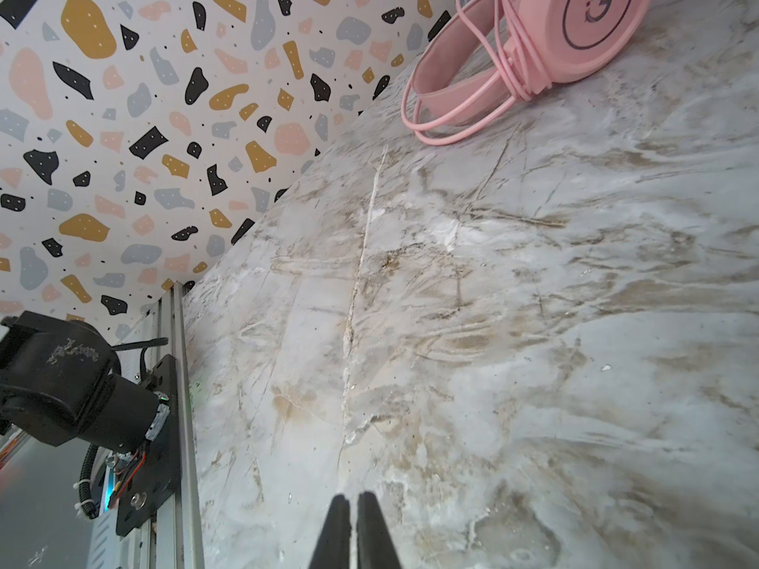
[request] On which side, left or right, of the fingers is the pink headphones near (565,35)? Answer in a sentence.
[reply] To bring the tool in line with the pink headphones near (565,35), nudge it right.
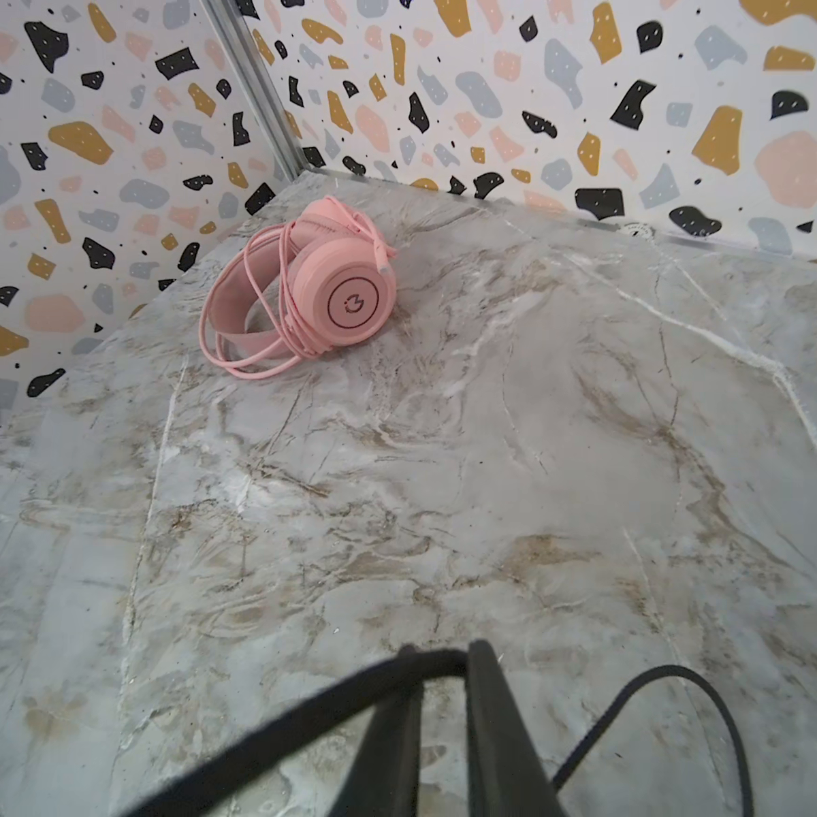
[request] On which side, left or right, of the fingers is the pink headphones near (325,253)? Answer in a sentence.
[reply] To bring the tool in line with the pink headphones near (325,253), nudge it left.
